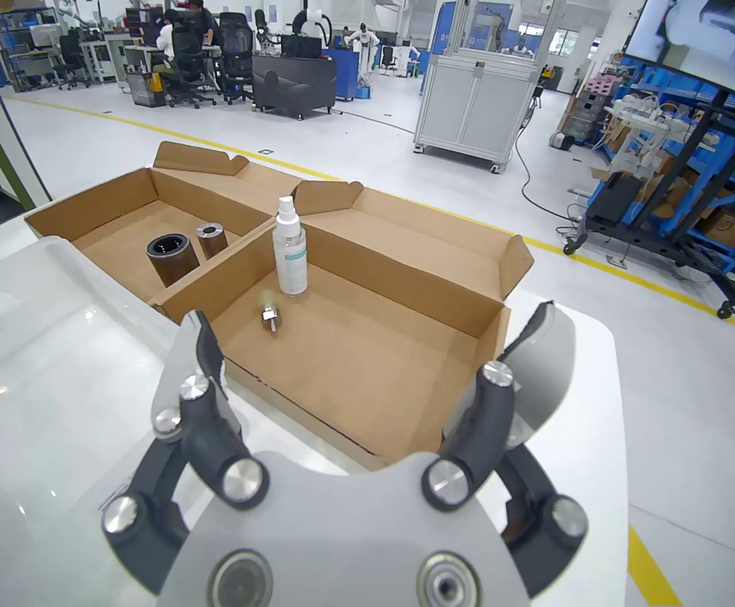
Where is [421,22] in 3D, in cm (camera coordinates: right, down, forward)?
(157.9, -633.0, 602.3)

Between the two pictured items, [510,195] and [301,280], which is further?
[510,195]

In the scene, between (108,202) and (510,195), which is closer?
(108,202)

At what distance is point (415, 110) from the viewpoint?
4585mm

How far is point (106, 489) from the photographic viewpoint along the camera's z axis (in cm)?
22.1

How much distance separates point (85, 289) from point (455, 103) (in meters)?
3.136

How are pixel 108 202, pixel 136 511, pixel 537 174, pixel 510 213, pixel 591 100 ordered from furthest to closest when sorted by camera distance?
pixel 591 100 → pixel 537 174 → pixel 510 213 → pixel 108 202 → pixel 136 511

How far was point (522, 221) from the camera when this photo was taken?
190.9 centimetres

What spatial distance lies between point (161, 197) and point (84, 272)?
292mm

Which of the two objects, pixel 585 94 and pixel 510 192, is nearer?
pixel 510 192

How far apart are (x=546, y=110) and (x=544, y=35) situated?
4.048 meters

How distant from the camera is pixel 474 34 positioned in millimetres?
2372

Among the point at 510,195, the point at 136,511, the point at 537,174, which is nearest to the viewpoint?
the point at 136,511

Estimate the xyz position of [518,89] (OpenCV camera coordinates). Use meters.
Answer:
(1.432, -1.768, 2.250)

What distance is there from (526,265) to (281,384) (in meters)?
0.312

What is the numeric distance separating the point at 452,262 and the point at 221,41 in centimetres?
503.2

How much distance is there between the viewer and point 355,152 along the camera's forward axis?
2.718 meters

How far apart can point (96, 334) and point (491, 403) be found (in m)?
0.433

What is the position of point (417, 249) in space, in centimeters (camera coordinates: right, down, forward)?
(9.5, -6.6, 42.3)

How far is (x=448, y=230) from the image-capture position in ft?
1.721

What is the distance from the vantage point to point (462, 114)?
2.558 meters

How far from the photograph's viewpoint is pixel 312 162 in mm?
2435

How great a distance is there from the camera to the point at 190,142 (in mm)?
2563
